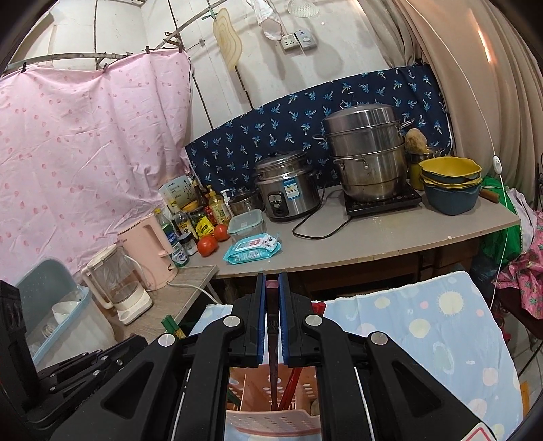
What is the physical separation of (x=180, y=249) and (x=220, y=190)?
526mm

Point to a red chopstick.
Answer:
(292, 387)

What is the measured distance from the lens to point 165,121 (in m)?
0.93

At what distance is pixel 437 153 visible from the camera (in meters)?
0.60

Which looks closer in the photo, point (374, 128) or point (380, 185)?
point (374, 128)

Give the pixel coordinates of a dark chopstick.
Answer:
(272,360)

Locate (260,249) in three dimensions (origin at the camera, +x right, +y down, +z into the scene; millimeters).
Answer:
(-41, 69, 670)

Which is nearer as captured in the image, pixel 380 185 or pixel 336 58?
pixel 380 185

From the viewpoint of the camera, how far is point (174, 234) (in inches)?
33.04

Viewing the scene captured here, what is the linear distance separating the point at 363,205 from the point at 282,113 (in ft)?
1.97

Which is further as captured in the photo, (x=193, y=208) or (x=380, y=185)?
(x=193, y=208)

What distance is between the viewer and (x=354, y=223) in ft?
2.21

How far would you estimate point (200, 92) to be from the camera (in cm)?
105.0

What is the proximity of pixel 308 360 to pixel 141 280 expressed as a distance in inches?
29.49

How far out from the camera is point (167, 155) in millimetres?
1004

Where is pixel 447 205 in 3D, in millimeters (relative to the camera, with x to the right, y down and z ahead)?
(538, -72, 480)

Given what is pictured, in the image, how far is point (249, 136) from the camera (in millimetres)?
1020

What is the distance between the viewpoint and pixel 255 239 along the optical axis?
0.72 meters

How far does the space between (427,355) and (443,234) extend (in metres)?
0.36

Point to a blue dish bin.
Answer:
[48, 305]
